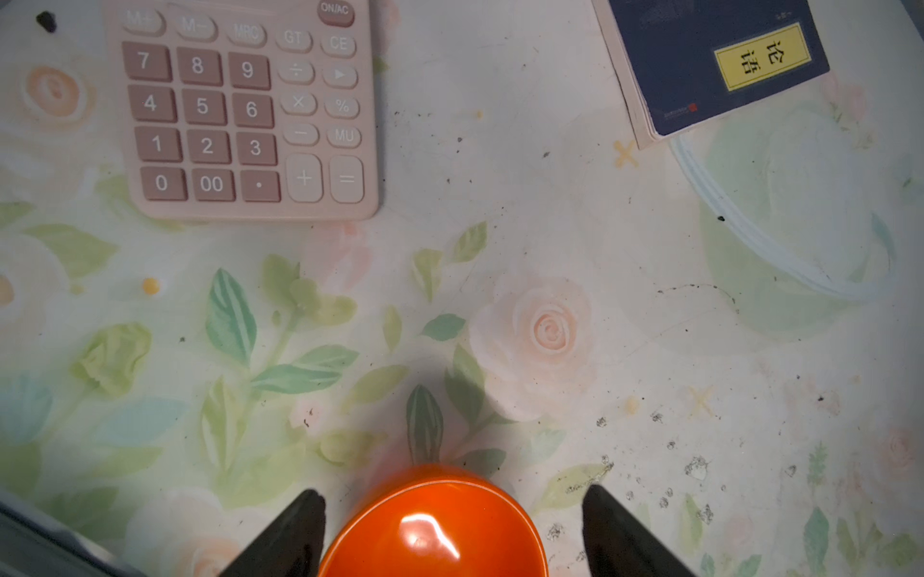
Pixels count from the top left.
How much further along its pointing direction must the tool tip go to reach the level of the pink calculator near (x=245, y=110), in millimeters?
Something like 117 millimeters.
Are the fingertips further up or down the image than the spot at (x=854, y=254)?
In the image, the fingertips appear further down.
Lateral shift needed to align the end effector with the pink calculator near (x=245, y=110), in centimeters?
10.0 centimeters to the left or so.
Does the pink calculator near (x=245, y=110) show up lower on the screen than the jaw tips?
No.
